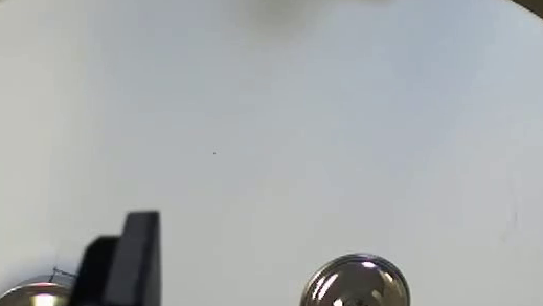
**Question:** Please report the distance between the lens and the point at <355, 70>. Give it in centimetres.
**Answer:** 60.8 cm

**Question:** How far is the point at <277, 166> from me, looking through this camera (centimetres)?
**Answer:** 60.8 cm

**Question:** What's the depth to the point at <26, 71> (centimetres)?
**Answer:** 56.0 cm

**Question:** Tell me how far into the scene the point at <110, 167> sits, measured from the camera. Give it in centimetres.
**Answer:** 58.5 cm

